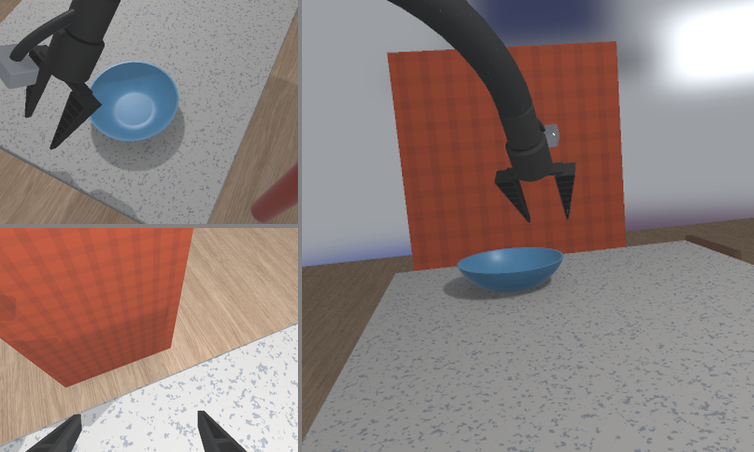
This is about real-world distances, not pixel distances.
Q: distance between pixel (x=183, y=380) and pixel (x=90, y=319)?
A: Just about 20.4 inches.
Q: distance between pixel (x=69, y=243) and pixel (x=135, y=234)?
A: Just about 5.6 inches.
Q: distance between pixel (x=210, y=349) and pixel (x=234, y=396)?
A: Just about 37.9 inches.
